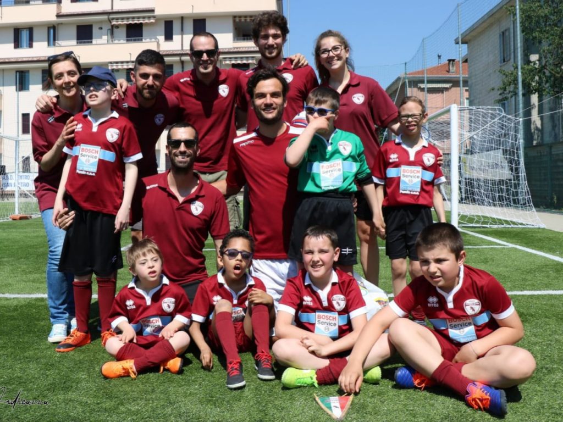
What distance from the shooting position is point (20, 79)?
37969mm

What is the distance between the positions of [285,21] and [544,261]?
4.63 metres

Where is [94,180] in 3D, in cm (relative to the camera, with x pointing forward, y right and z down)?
(369, -125, -20)

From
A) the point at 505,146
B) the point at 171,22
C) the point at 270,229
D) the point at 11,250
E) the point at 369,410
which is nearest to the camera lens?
the point at 369,410

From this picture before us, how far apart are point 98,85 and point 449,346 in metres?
2.73

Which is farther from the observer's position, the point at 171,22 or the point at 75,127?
the point at 171,22

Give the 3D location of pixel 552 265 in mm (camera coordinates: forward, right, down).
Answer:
(6668, 3284, 657)

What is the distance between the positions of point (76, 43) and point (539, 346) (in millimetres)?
40320

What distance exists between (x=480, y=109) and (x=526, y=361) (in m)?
12.4

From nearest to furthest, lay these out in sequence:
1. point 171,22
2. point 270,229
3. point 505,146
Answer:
1. point 270,229
2. point 505,146
3. point 171,22

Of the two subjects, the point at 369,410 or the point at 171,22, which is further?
the point at 171,22

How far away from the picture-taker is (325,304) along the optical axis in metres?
3.21

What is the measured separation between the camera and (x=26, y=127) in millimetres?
36750

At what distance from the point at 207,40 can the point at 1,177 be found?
18.5 metres

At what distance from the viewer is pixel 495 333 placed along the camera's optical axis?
2.81 meters

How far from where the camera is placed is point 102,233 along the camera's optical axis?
3.71 metres

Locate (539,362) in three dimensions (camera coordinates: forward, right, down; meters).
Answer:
(3.18, 1.49, 0.88)

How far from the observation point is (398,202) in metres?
4.12

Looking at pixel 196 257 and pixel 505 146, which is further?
pixel 505 146

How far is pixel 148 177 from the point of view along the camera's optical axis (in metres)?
4.02

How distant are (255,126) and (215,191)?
68cm

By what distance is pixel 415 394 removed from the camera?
9.07 ft

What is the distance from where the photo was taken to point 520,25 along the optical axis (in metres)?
15.5
